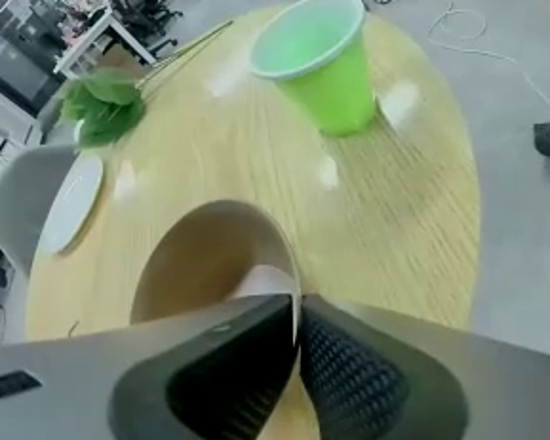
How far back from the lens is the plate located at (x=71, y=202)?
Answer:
402 millimeters.
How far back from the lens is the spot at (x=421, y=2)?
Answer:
1100 millimeters.
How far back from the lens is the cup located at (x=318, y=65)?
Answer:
121 millimeters.
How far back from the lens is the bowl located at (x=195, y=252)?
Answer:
148 millimeters.
